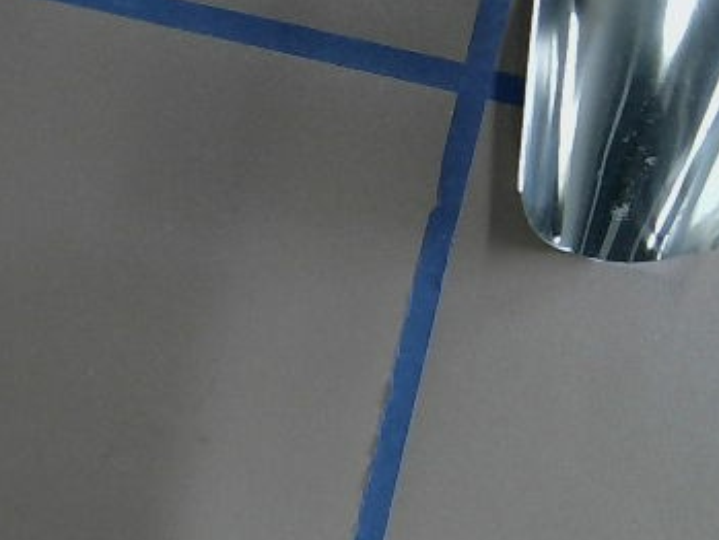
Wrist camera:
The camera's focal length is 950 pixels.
**Question:** Range to point x=555, y=75?
**Answer:** Around 31 centimetres

**Question:** Let me know the depth of point x=328, y=104.
**Answer:** Around 32 centimetres

**Question:** is point x=17, y=165 further away than 60 centimetres from cam
True or false?
**Answer:** False

**Question:** depth from camera for point x=431, y=196
**Answer:** Around 33 centimetres

**Question:** I'd like to know the distance between point x=462, y=273 and point x=614, y=437.
**Answer:** Around 8 centimetres

**Question:** How far off is point x=503, y=137 from point x=328, y=104?
**Answer:** Around 6 centimetres

